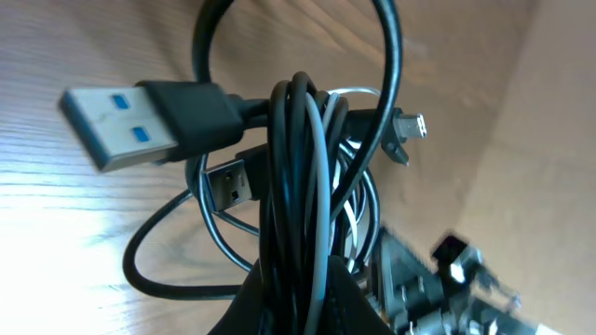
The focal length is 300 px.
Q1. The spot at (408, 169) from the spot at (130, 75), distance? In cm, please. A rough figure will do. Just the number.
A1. 46

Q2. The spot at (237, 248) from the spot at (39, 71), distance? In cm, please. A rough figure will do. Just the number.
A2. 23

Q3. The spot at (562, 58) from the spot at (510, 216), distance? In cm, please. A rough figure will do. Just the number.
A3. 39

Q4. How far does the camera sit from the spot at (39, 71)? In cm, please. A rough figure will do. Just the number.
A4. 18

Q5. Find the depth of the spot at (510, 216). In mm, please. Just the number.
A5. 766

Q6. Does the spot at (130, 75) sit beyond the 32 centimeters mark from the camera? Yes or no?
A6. No.

